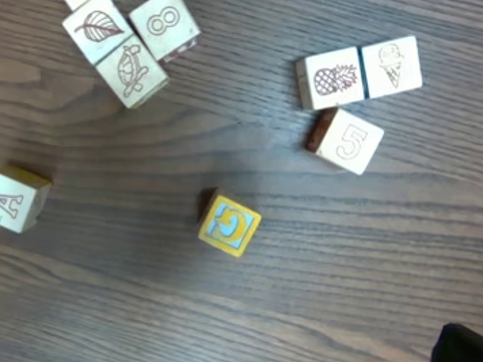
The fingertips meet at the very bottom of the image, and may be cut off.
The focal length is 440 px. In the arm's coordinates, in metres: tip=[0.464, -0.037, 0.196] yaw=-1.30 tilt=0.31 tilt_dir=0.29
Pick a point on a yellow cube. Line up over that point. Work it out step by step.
Yellow cube: at (231, 221)
Spot straight below the gripper: (197, 199)
Error right in the image ≈ 0.021 m
Error up in the image ≈ -0.008 m
Image right, in the arm's axes = (cos(yaw), sin(yaw)) = (cos(-1.30), sin(-1.30)) = (0.267, -0.964)
Image up, in the arm's axes = (-sin(yaw), cos(yaw)) = (0.964, 0.267)
Move = error right × image right + error up × image up = 0.021 × (0.267, -0.964) + (-0.008) × (0.964, 0.267) = (-0.002, -0.022) m
Target = tip + move = (0.464, -0.037) + (-0.002, -0.022) = (0.462, -0.059) m
Distance to move = √((-0.002)² + (-0.022)²) = 0.022 m
Lined up to begin with (within 0.02 m)? 0.022 ≥ 0.02, so no
